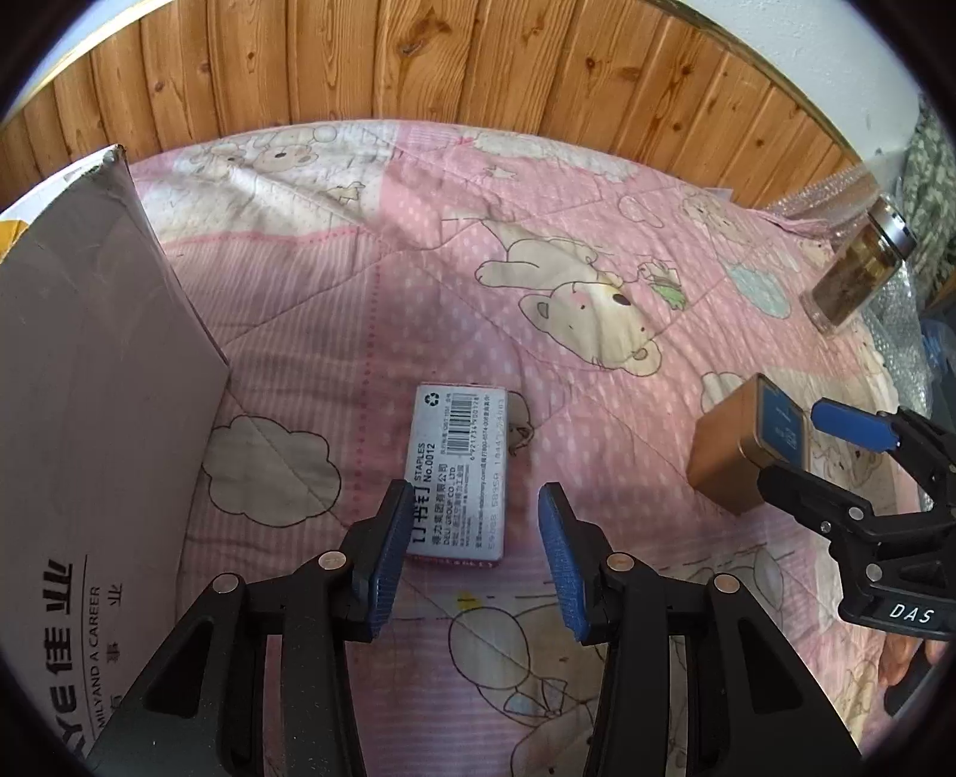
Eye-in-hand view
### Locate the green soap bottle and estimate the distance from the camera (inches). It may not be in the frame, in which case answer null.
null

### Ignore everything else; how wide is the staple box, in inches? Digits only. It may not be in the frame, in which case answer null.
1.4

